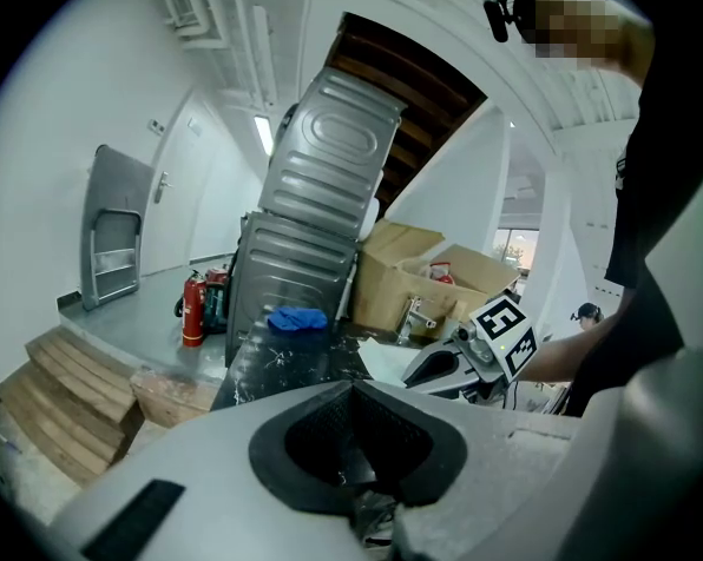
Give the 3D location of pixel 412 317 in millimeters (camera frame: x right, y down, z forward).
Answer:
(228, 139, 638)

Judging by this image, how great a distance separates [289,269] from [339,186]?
43.4 centimetres

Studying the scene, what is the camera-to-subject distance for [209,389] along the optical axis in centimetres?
64.6

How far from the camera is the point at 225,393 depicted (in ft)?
0.602

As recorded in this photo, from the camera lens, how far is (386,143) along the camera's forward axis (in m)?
0.767

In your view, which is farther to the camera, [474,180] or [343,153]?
[474,180]

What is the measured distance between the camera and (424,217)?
172.5 centimetres

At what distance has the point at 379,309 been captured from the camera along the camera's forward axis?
0.728m

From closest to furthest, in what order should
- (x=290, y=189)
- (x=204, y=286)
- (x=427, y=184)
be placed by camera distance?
1. (x=290, y=189)
2. (x=204, y=286)
3. (x=427, y=184)

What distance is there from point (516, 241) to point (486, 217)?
7.029m

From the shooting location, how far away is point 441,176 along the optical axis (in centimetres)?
157.0

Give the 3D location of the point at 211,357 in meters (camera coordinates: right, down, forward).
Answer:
(-0.844, 0.456, 0.858)

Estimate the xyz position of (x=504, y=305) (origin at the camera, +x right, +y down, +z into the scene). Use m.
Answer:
(0.209, 0.033, 0.198)

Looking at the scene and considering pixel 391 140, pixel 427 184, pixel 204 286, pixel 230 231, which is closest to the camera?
pixel 391 140

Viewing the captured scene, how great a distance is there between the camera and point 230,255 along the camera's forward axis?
147.53 inches

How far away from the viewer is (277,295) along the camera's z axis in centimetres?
79.1

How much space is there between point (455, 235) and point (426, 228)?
416 millimetres

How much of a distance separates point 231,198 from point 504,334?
4.254m

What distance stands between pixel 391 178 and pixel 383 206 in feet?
1.404

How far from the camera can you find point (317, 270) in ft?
2.675

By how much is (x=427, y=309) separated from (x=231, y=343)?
0.955 meters

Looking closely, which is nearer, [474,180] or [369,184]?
[369,184]

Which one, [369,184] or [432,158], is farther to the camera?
[432,158]
